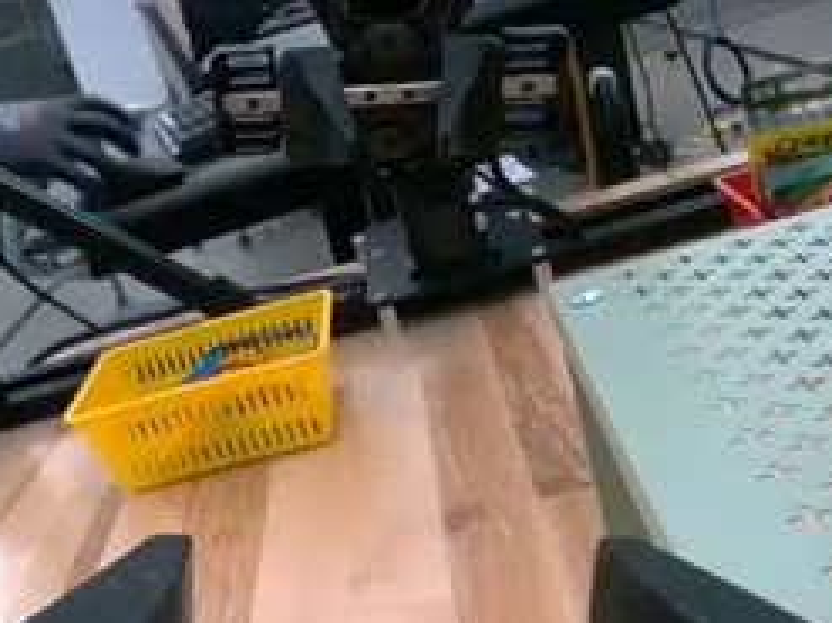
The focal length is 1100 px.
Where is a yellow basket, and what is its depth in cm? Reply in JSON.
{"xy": [166, 422], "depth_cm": 60.2}
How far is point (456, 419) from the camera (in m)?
0.586
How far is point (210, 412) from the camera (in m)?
0.599
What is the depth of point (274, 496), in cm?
57.2
